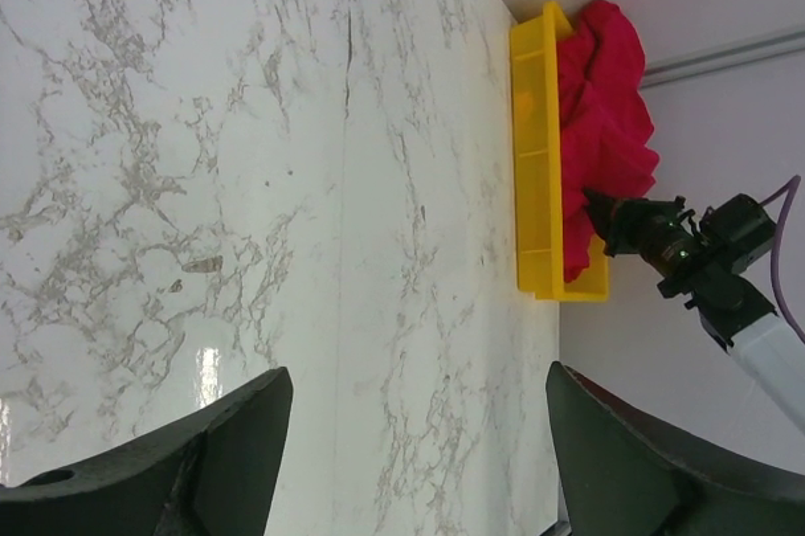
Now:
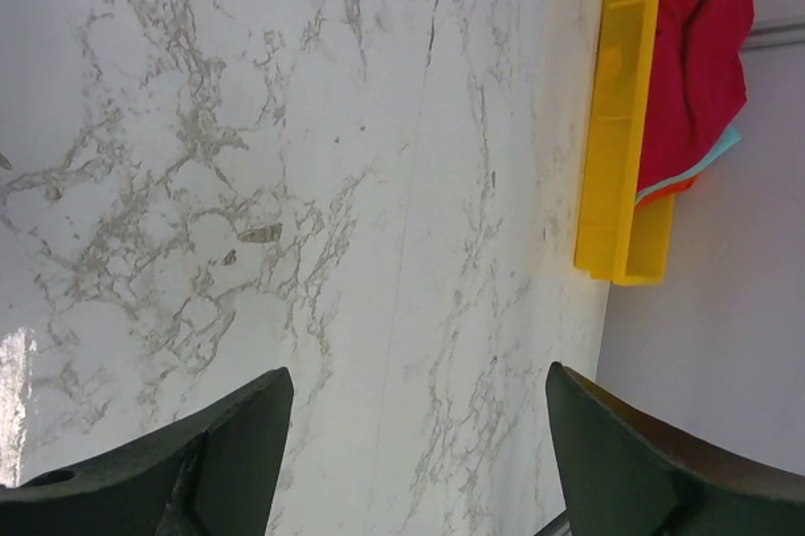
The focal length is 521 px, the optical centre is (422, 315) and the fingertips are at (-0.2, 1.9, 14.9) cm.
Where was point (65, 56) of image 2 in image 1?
[21, 125]
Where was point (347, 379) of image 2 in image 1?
[298, 395]
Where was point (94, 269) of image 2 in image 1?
[54, 297]
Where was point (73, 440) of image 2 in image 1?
[40, 447]
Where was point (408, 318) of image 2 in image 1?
[353, 338]
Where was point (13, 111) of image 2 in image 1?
out of view
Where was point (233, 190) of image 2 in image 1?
[175, 228]
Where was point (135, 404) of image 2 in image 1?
[96, 415]
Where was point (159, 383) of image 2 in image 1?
[117, 397]
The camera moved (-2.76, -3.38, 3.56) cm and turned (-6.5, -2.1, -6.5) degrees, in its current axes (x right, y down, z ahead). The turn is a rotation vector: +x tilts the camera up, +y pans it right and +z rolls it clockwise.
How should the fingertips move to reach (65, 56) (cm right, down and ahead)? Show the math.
In image 1: (21, 125)
Lens distortion: small
Without the rotation = (21, 125) rotated by (6.5, 2.1, 6.5) degrees = (58, 16)
Disparity in y = 16 - 56 = -40 px
Pixels from centre = 16 - 315 = -299 px
Depth = (focal length * move down - pixels from centre * move ahead) / disparity = (521 * (-3.38) - (-299) * 3.56) / (-40) = (-1760.98 - (-1064.44)) / (-40) = -696.54 / (-40) = 17.4 cm
Right of the camera ~ -12.1 cm
Down from the camera ~ -8.8 cm
Offset = (right, down, depth) - fingertips = (-12.1, -8.8, 17.4) - (-0.2, 1.9, 14.9) = (-11.9, -10.7, 2.5) cm
Between the fingers? no
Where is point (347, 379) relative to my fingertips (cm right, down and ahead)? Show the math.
In image 1: (298, 395)
Lens distortion: small
Without the rotation = (298, 395) rotated by (6.5, 2.1, 6.5) degrees = (314, 322)
Disparity in y = 322 - 379 = -57 px
Pixels from centre = 322 - 315 = 7 px
Depth = (focal length * move down - pixels from centre * move ahead) / disparity = (521 * (-3.38) - 7 * 3.56) / (-57) = (-1760.98 - 24.92) / (-57) = -1785.9 / (-57) = 31.3 cm
Right of the camera = (x - centre x) * depth / focal length = (347 - 422) * 31.3 / 521 = -4.5 cm
Down from the camera = (y - centre y) * depth / focal length = (379 - 315) * 31.3 / 521 = 3.8 cm
Offset = (right, down, depth) - fingertips = (-4.5, 3.8, 31.3) - (-0.2, 1.9, 14.9) = (-4.3, 1.9, 16.4) cm
Between the fingers? no
